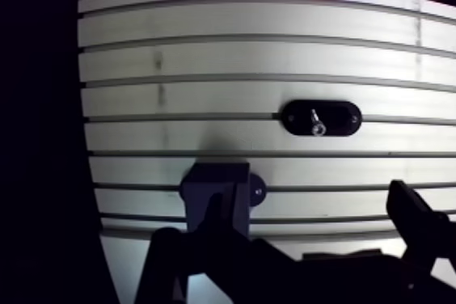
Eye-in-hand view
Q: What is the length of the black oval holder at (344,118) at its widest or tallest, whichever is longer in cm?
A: roughly 10.9 cm
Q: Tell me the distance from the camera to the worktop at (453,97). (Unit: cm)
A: roughly 38.6 cm
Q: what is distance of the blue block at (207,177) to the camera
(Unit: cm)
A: roughly 36.0 cm
